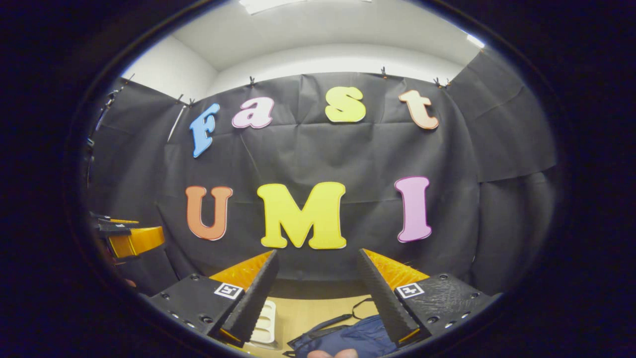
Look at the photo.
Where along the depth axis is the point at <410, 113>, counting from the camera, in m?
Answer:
Approximately 0.655 meters.
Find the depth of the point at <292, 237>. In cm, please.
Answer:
Approximately 62.7 centimeters.
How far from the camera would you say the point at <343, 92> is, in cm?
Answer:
Approximately 68.9 centimeters.
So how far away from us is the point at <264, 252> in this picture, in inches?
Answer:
Approximately 25.1 inches.
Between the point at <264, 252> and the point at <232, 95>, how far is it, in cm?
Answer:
Approximately 100.9 centimeters.
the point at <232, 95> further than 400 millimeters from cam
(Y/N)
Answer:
Y.
